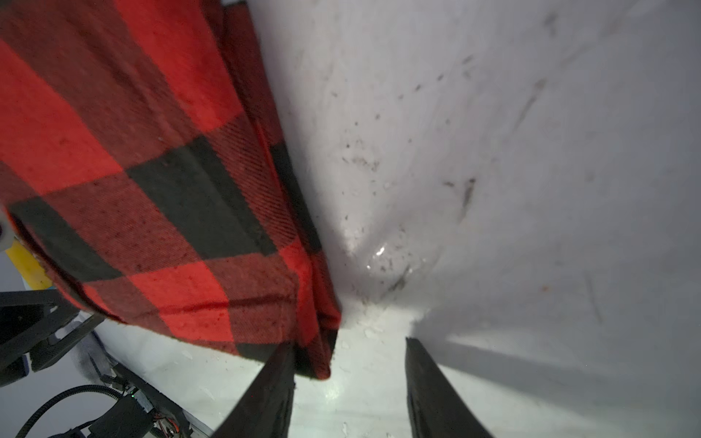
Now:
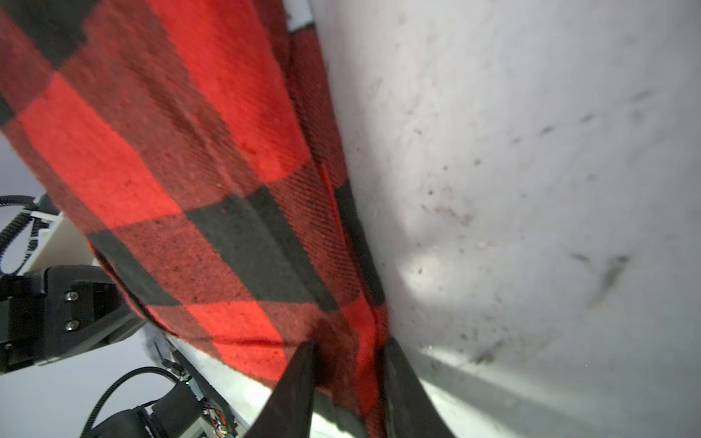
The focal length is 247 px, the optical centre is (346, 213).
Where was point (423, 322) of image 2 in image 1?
[353, 263]
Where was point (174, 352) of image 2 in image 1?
[115, 366]
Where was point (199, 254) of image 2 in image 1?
[141, 218]
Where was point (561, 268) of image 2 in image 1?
[438, 195]
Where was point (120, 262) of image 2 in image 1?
[51, 237]
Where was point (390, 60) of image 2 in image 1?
[309, 34]
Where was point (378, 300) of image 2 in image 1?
[315, 248]
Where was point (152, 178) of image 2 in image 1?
[89, 137]
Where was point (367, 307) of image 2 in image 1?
[302, 249]
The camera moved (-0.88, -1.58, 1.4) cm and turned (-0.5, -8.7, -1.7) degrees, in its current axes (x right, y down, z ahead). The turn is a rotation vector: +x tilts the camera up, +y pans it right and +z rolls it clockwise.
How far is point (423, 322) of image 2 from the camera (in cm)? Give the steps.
In image 1: (353, 263)
Lens distortion: small
With the camera's turn undone = (353, 263) rotated by (0.5, 8.7, 1.7) degrees = (389, 262)
Shift in y = 262 − 322 = -60 px
Pixels from centre = 262 − 213 = 49 px
Depth = (focal length × move down − pixels from centre × move ahead) / shift = (247 × (-1.58) − 49 × 1.4) / (-60) = (-390.26 − 68.6) / (-60) = -458.86 / (-60) = 7.6 cm
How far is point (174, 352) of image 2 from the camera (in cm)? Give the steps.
In image 1: (115, 366)
Lens distortion: small, but non-square pixels can throw off triangulation
Estimated depth ≈ 44.5 cm
